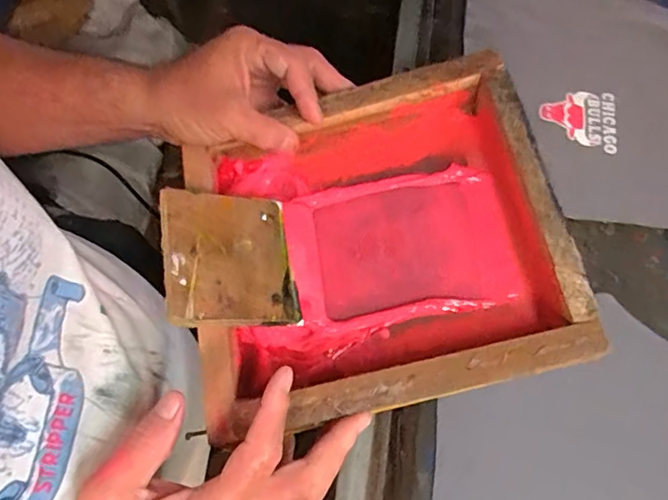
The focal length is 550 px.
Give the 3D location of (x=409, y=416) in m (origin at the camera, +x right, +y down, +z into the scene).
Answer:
(0.070, 0.154, 0.508)

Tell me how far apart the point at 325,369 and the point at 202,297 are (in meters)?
0.105

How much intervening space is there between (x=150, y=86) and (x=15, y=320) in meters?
0.193

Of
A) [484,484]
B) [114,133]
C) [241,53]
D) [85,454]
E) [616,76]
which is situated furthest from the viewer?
[616,76]

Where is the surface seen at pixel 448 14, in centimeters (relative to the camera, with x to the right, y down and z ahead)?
(15.1, -31.1, 72.5)

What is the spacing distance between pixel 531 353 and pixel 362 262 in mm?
144

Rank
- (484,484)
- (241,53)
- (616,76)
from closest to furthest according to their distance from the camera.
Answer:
(241,53) → (484,484) → (616,76)

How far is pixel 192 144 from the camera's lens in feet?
1.420

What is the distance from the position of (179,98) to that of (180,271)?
130 millimetres

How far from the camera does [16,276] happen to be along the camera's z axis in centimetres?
31.6

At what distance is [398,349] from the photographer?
406mm

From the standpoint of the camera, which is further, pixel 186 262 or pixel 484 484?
pixel 484 484

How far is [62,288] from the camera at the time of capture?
357 millimetres

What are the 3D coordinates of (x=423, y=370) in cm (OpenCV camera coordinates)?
(5.7, 7.7, 35.0)

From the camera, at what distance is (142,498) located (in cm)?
29.5

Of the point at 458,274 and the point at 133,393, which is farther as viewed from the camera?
the point at 458,274

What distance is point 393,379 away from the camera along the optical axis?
1.153 ft

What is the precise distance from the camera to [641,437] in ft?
1.638

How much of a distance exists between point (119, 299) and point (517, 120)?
0.321 m

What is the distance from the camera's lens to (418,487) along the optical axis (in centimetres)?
49.5

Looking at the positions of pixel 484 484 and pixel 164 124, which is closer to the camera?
pixel 164 124

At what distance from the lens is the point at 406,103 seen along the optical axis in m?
0.436

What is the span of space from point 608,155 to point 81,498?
23.08 inches
